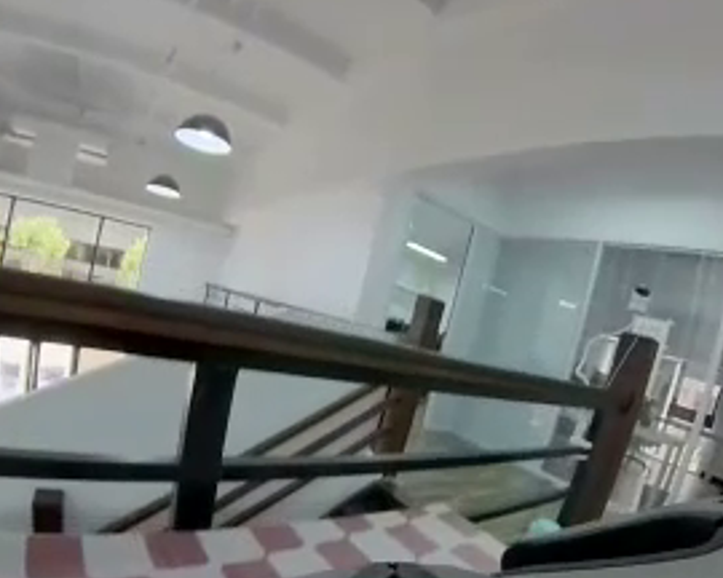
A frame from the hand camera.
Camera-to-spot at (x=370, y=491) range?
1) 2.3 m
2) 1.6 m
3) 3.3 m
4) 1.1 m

1

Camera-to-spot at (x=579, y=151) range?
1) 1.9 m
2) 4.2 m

1

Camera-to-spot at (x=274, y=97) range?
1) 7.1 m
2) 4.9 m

2

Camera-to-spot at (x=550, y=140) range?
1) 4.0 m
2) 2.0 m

2

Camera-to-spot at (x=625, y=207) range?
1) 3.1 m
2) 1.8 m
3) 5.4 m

1

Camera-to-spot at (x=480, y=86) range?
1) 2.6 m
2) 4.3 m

1

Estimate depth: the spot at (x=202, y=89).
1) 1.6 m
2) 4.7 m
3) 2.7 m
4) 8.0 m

2

